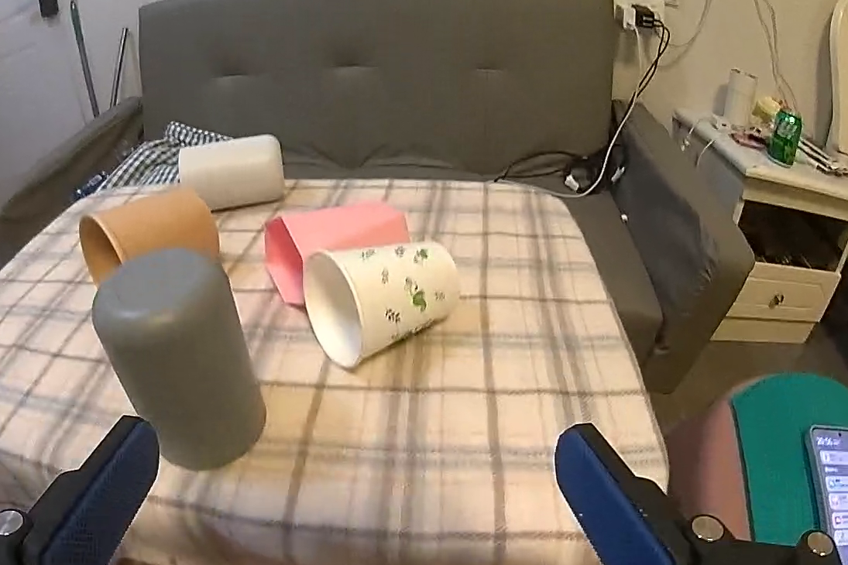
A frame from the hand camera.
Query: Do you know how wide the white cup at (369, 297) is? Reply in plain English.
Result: From the image, the width of the white cup at (369, 297) is estimated at 0.058 m.
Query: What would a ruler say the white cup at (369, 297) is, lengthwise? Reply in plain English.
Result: The real-world length of the white cup at (369, 297) comes to approximately 0.099 m.
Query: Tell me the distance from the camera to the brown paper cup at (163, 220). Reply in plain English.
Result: From the viewpoint of this photo, the brown paper cup at (163, 220) is 0.327 m away.
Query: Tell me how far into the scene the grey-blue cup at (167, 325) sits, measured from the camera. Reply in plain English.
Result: The depth of the grey-blue cup at (167, 325) is 0.185 m.
